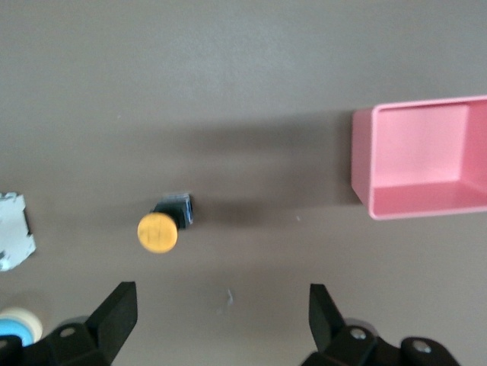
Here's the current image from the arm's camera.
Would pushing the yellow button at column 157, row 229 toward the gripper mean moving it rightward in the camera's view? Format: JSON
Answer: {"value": "yes"}
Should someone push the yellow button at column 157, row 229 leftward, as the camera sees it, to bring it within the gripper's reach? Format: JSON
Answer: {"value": "no"}
